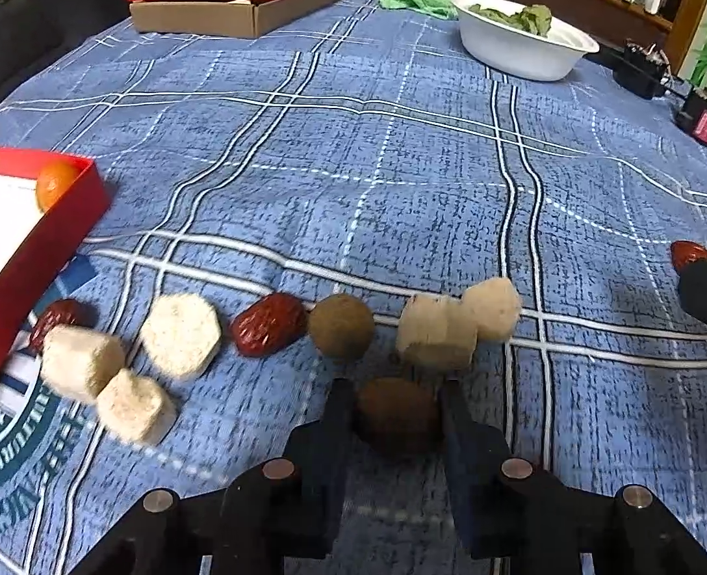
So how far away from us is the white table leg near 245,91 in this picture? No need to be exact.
not in this picture
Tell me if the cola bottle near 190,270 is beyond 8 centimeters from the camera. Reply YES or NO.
not visible
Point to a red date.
268,332
